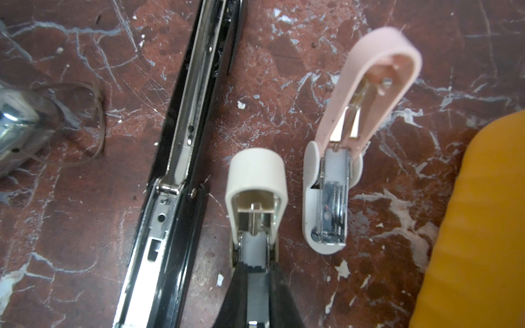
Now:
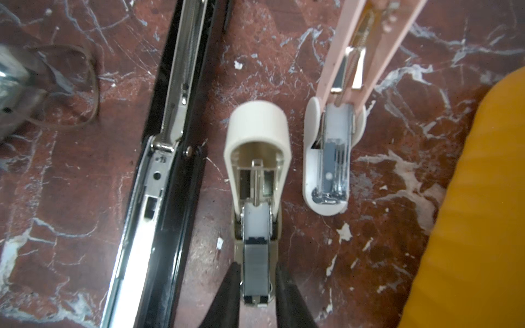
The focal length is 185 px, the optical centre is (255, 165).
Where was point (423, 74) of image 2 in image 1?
[414, 117]
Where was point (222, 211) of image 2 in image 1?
[223, 247]
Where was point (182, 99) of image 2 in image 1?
[187, 140]
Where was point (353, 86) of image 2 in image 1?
[351, 135]
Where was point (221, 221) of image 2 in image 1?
[222, 258]
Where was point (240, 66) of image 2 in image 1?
[243, 105]
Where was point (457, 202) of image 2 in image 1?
[449, 244]
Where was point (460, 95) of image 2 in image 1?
[449, 137]
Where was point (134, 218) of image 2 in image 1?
[137, 261]
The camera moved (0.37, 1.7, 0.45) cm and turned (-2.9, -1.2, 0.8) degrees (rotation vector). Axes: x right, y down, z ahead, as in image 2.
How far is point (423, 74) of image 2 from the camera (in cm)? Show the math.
In image 1: (414, 117)
Lens distortion: small, but non-square pixels can throw off triangulation
Estimated depth ≈ 12.6 cm
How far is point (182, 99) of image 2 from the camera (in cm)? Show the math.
In image 1: (187, 140)
Lens distortion: small
With the camera's turn undone = (187, 140) rotated by (2.9, 1.2, -0.8) degrees = (190, 132)
Disparity in y = 132 - 99 = 33 px
Pixels from centre = 132 - 165 = -33 px
Depth = (focal length * move down - pixels from centre * move ahead) / disparity = (185 * 1.7 - (-33) * 0.45) / 33 = (314.5 - (-14.85)) / 33 = 329.35 / 33 = 10.0 cm
